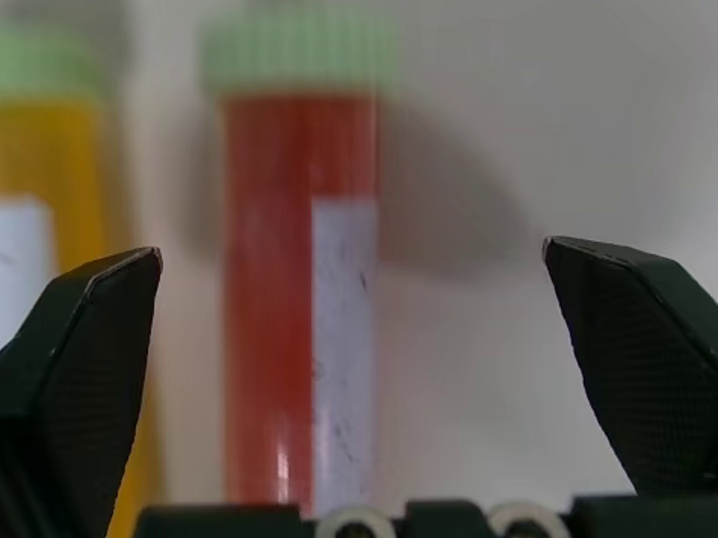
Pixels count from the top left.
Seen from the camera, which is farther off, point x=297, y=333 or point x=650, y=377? point x=297, y=333
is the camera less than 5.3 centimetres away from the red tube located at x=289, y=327 no
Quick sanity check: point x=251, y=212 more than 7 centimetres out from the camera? yes
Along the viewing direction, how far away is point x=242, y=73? 9.5 centimetres
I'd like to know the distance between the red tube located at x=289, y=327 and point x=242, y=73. 4.3 centimetres
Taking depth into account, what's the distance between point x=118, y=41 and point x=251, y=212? 4.6 centimetres
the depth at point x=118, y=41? 11.0 centimetres
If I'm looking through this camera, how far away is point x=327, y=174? 9.9 centimetres
